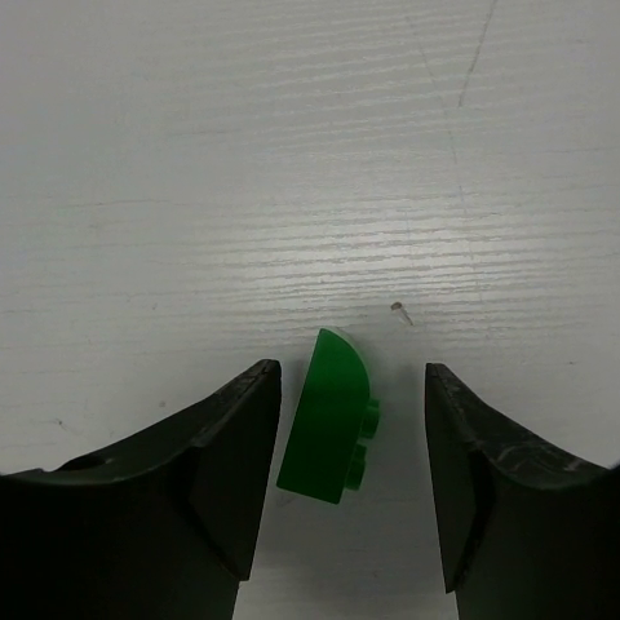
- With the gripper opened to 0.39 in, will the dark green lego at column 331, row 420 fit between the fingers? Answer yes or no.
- No.
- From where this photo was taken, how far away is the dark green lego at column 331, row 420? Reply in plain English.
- From the viewpoint of this photo, the dark green lego at column 331, row 420 is 15.1 cm away.
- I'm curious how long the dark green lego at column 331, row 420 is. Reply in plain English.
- The length of the dark green lego at column 331, row 420 is about 4.5 cm.
